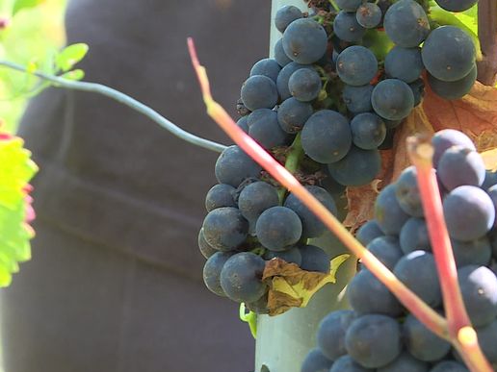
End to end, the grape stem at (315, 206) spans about 8.3 centimeters.
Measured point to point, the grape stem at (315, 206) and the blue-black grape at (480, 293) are 4.8 centimeters apart.
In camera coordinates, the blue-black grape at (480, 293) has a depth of 29.7 centimeters.
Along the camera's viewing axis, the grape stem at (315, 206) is 27.5 centimeters out.
